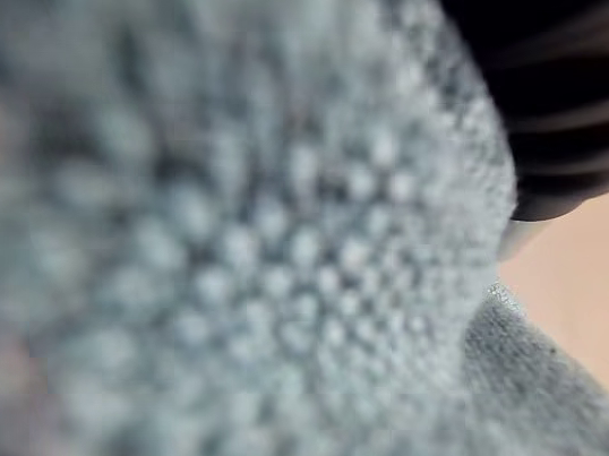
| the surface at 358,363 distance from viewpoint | 6 cm |
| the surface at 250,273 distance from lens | 6 cm |
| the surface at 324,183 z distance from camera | 6 cm |
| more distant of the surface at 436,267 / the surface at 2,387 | The surface at 436,267 |
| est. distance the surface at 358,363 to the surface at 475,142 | 5 cm |
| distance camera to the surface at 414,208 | 7 cm |
